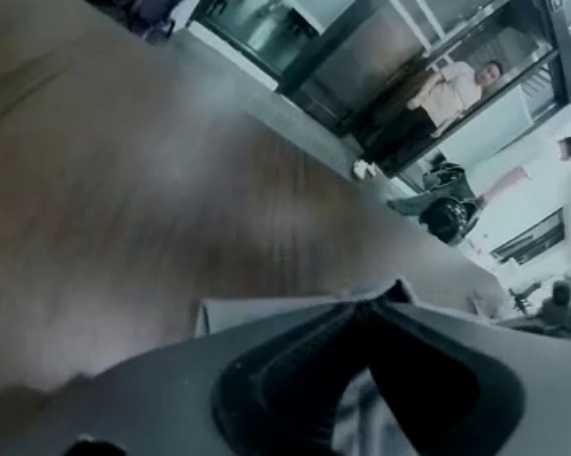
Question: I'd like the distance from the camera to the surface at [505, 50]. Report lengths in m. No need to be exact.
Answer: 1.27 m

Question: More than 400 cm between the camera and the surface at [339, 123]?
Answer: no

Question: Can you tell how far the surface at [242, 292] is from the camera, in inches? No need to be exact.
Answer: 5 in

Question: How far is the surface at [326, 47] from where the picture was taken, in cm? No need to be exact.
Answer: 161 cm

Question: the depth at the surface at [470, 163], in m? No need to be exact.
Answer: 2.48 m

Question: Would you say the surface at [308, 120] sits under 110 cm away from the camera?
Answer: no

